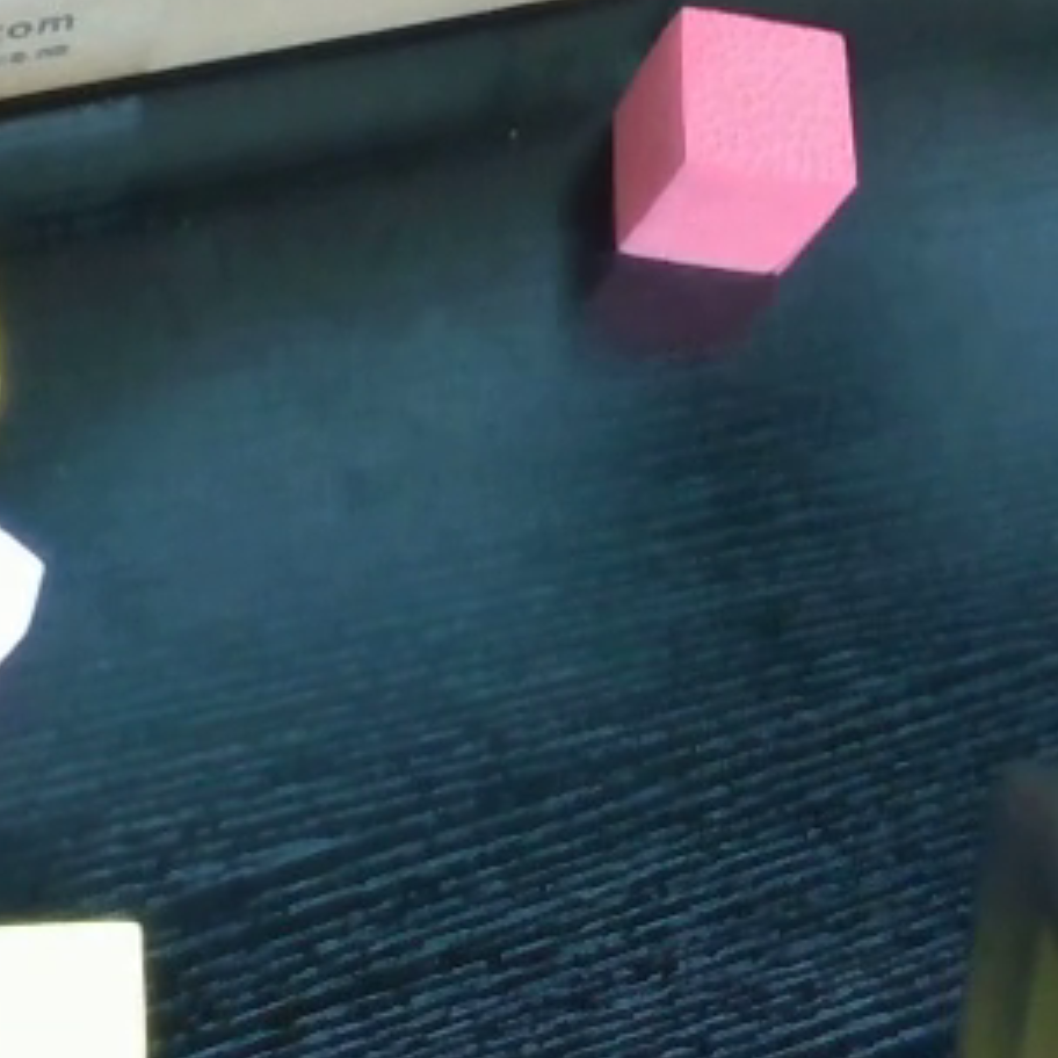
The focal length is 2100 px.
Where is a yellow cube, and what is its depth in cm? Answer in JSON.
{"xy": [22, 1021], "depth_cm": 31.2}
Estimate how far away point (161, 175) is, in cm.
42.7
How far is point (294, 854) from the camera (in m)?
0.369
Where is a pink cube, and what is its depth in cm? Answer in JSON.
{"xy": [732, 127], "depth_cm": 42.3}
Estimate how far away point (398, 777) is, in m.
0.379
